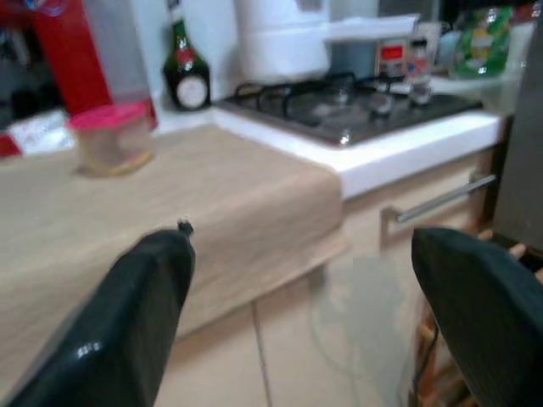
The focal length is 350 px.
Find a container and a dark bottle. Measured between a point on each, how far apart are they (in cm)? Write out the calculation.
Container: pixel (112, 133), depth ≈ 37.7 cm
Dark bottle: pixel (185, 69), depth ≈ 68.0 cm
Difference across the image ≈ 18.8 cm
Depth difference = 68.0 − 37.7 = 30.3 cm
Total distance = √(difference across the image² + depth difference²) = √(18.8² + 30.3²) = 35.7 cm
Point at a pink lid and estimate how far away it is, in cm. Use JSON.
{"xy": [106, 116], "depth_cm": 39.3}
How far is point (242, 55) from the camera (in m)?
0.683
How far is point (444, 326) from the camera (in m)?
0.087
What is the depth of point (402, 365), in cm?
62.4
